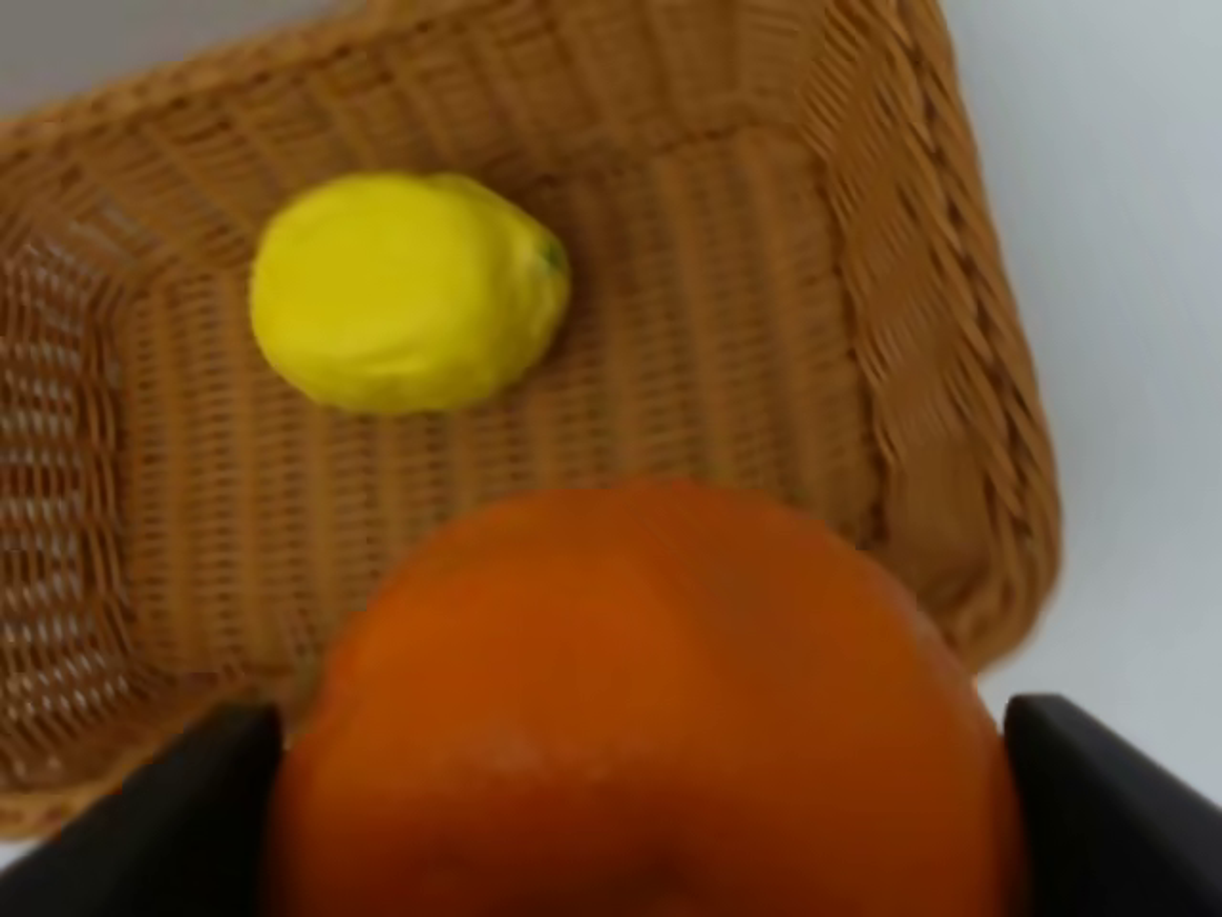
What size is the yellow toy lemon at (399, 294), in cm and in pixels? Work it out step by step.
True span ≈ 8.1 cm
Opposite edges: (251, 294), (568, 294)
Apparent span = 568 - 251 = 317 px
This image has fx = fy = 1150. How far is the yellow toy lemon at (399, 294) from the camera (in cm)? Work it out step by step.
Depth = focal length * true span / apparent span = 1150 * 8.1 / 317 = 29.4 cm
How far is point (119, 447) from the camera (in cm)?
36.7
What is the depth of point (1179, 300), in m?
0.312
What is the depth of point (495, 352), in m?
0.299
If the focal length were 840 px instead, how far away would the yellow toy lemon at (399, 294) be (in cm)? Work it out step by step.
Depth = focal length * true span / apparent span = 840 * 8.1 / 317 = 21.5 cm
